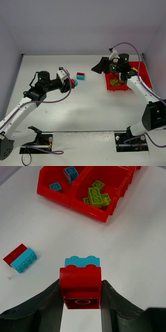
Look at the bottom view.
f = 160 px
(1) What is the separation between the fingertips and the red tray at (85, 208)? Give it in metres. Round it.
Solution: 0.35 m
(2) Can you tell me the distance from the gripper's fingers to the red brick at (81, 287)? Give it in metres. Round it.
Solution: 0.03 m
